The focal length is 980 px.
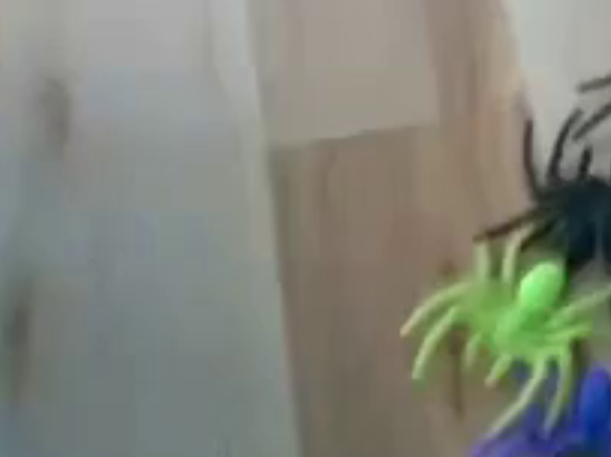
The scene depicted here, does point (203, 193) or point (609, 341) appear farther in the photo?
point (203, 193)

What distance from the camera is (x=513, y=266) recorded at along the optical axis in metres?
0.142

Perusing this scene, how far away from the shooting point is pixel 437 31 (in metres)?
0.165

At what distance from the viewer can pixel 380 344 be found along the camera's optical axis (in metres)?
0.142

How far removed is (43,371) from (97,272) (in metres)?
0.017

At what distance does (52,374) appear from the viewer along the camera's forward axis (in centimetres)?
15.0

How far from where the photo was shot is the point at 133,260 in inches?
6.16

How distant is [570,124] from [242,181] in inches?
2.05

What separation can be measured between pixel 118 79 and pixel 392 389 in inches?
2.79

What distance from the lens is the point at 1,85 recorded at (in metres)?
0.176

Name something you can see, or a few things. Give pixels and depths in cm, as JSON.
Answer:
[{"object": "purple spider", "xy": [576, 422], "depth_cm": 13.0}]

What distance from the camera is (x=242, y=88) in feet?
0.549

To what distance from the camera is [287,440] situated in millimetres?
138

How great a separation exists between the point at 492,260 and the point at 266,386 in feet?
0.124

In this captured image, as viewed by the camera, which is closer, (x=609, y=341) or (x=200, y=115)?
(x=609, y=341)

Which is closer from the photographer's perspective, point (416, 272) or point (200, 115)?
point (416, 272)

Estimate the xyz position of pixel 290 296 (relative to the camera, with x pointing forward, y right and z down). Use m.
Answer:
(0.148, -0.002, 0.010)

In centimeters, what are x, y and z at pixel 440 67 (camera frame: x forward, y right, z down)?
(16.2, 2.3, -2.6)
